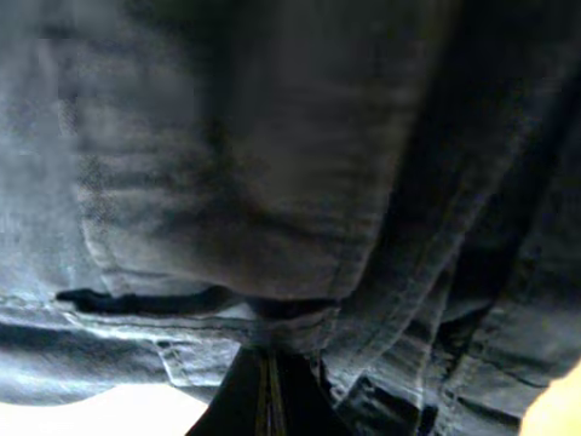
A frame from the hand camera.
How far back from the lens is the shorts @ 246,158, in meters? 0.078 m
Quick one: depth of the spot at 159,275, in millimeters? 97 mm
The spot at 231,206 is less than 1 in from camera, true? no
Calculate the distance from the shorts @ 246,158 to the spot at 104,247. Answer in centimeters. 4.5 cm
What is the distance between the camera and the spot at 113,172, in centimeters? 8.5 cm
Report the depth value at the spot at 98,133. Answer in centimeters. 8.0 cm
